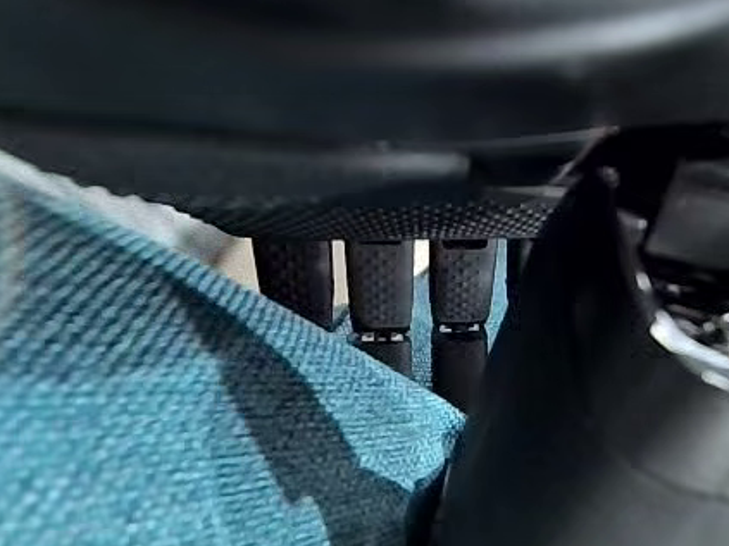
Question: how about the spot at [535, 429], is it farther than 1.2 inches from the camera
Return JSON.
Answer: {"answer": true}

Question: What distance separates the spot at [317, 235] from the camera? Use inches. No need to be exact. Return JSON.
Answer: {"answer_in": 4}

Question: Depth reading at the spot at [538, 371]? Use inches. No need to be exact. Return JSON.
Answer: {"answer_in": 3}

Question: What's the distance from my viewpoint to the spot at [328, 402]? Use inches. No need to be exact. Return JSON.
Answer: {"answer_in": 3}

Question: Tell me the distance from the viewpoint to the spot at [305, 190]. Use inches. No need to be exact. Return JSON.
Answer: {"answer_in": 3}

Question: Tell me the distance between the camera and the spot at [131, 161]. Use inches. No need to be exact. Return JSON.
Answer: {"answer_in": 3}

